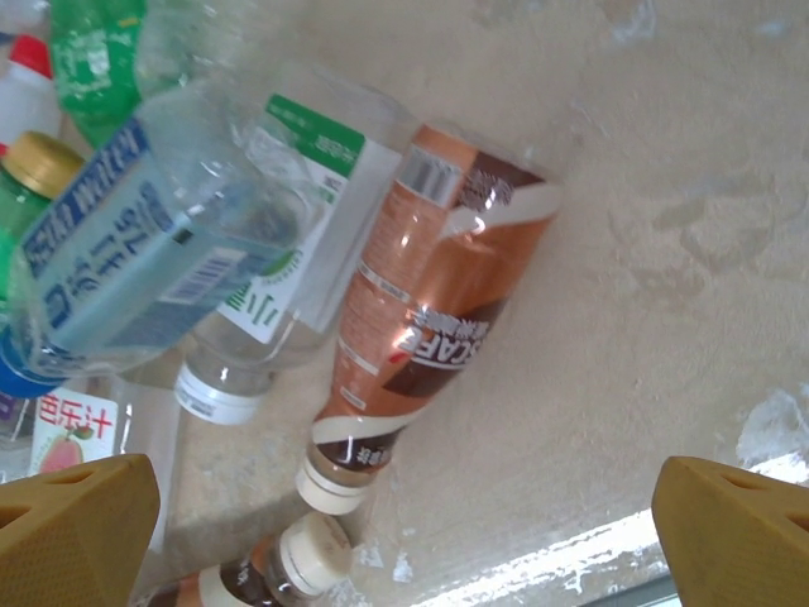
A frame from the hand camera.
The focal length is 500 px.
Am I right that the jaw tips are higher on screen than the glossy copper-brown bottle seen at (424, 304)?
no
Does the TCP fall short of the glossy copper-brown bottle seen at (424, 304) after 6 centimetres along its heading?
yes
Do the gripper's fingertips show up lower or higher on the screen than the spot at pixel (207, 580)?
higher
